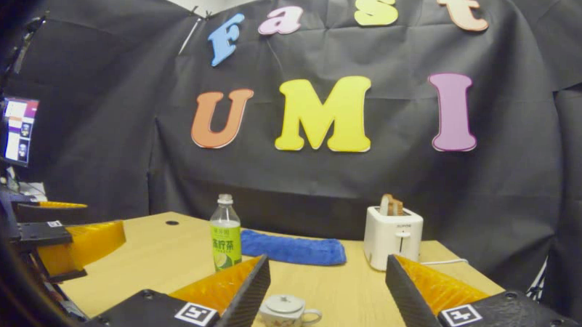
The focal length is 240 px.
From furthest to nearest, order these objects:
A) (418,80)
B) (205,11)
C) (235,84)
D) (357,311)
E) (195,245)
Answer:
(205,11)
(235,84)
(418,80)
(195,245)
(357,311)

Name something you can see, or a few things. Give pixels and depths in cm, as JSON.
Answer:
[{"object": "small white teapot", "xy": [285, 314], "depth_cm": 25.9}, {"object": "bottle", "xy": [225, 240], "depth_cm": 41.6}]

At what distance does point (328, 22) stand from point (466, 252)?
1228 millimetres

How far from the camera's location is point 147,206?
1055mm

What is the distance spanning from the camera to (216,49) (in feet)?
3.652

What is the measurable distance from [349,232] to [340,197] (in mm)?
149

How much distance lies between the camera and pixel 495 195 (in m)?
0.539

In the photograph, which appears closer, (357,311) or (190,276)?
(357,311)

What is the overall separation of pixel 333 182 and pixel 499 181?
0.591 metres

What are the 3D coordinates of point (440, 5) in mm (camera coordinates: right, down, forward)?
(643, -839, 652)

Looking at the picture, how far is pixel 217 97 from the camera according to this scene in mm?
1033

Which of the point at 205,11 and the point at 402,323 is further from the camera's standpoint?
the point at 205,11

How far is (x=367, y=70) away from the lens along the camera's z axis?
78.0 cm

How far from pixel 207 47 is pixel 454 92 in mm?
1282

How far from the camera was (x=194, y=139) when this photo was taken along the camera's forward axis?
102.7 centimetres

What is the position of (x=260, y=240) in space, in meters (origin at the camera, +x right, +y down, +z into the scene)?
(-0.104, 0.275, 0.701)

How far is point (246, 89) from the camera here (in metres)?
0.981

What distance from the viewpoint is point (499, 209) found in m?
0.524
